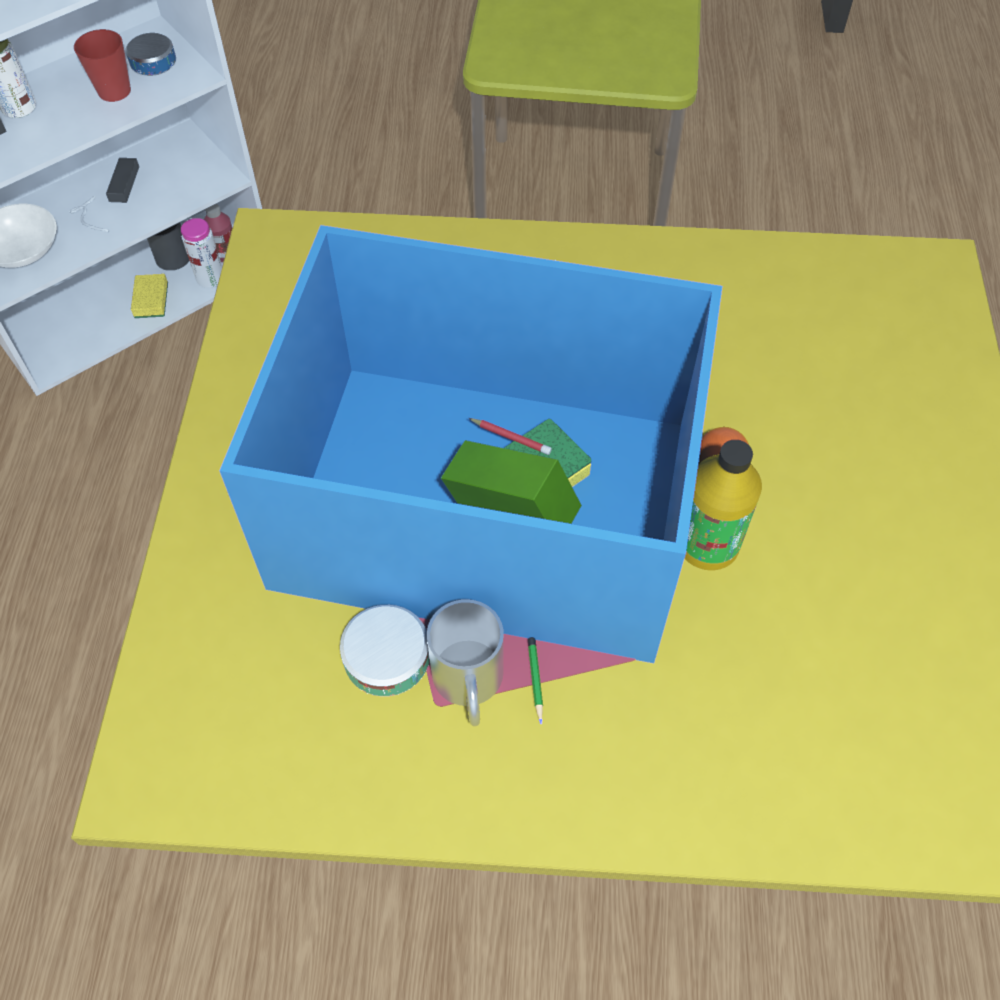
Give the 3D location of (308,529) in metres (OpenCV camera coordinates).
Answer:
(-0.174, 0.027, 1.007)

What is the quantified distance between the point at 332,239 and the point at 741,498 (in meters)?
0.475

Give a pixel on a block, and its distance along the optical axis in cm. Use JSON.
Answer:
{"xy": [511, 482], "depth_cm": 105.2}

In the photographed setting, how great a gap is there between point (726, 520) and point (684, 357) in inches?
7.40

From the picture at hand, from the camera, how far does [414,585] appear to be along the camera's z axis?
3.471 ft

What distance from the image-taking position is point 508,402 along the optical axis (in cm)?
126.0

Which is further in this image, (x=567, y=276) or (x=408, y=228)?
(x=408, y=228)

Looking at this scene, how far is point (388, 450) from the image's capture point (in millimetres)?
1225

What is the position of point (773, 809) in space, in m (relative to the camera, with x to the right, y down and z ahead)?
(0.250, 0.283, 1.017)

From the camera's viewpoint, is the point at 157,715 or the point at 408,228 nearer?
the point at 157,715

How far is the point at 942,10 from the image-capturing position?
293.0cm

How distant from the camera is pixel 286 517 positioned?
99.6 cm

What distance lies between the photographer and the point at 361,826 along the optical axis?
1.009 m

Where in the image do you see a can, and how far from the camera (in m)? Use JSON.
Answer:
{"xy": [385, 650], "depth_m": 1.060}

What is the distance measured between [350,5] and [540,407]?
212.1 centimetres

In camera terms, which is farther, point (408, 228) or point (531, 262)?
point (408, 228)

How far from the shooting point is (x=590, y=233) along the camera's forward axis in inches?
55.33

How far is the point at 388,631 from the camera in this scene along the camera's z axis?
107.1cm

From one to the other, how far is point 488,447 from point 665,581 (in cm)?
24.0
